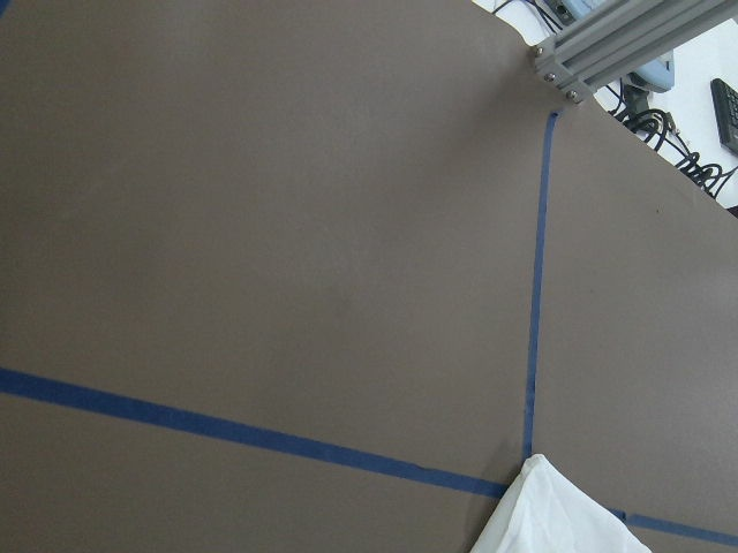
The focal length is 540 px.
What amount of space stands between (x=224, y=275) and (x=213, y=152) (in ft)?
0.24

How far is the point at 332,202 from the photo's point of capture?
0.34 metres

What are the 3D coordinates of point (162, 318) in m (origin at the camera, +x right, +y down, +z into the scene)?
(-0.104, 0.020, 0.270)

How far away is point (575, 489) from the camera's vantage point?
1.351 feet

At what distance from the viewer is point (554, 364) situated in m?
0.43

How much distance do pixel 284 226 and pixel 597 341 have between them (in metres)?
0.31

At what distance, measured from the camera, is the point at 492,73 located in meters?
0.47

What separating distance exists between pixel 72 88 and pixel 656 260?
1.788ft

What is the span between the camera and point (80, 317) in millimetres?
249

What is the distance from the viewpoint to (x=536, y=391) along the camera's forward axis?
0.41 metres

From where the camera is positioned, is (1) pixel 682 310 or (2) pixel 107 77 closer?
(2) pixel 107 77

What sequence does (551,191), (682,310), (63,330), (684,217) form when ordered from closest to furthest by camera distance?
(63,330) < (551,191) < (682,310) < (684,217)

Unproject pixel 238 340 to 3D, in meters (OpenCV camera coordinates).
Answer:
(-0.071, 0.033, 0.289)

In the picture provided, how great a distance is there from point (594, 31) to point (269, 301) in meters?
0.36

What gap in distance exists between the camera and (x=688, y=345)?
1.846 feet

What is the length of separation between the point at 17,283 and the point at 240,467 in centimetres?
13.6

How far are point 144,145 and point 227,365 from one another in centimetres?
12.5

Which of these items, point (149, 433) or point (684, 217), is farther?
point (684, 217)

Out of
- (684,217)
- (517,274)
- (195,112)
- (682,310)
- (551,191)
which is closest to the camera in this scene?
(195,112)

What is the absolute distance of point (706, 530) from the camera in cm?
50.8

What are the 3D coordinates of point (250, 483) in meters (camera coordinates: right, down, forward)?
(-0.061, 0.105, 0.276)

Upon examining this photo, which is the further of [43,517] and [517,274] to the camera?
[517,274]

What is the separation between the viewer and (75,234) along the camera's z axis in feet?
0.84
